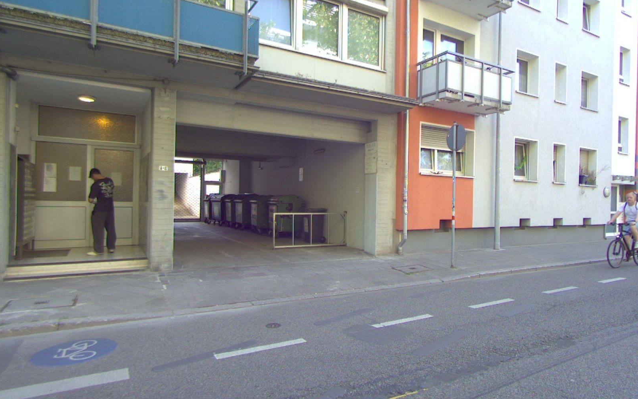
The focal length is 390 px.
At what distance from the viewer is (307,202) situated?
45.0 ft

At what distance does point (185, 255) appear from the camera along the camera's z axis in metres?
8.84

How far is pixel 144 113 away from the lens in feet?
26.7

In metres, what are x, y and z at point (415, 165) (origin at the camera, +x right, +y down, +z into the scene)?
(2.59, -0.87, 10.40)

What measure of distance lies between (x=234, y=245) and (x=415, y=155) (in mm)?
5382

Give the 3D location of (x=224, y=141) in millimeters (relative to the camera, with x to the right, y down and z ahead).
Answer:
(-3181, -1870, 13337)

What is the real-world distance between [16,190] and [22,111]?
2.17 m

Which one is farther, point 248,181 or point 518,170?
point 248,181

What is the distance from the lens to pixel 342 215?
11.6m

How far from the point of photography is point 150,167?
748 cm

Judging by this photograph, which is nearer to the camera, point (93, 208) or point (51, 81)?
point (51, 81)

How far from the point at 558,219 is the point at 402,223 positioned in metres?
7.42

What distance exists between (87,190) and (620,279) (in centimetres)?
1078

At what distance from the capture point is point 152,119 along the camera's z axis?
7.47 meters

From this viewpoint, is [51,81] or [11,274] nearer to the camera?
[11,274]

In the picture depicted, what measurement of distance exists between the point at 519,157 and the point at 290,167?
8174mm

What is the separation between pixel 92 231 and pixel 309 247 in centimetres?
495

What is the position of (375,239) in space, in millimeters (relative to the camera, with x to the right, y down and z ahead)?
(1447, 996, 10034)

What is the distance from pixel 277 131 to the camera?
935cm

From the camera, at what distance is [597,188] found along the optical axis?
48.9 ft

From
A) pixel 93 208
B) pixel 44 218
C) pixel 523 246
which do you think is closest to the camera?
pixel 93 208

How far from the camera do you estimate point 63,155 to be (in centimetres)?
896

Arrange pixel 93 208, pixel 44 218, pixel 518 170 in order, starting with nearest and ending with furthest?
pixel 93 208 < pixel 44 218 < pixel 518 170
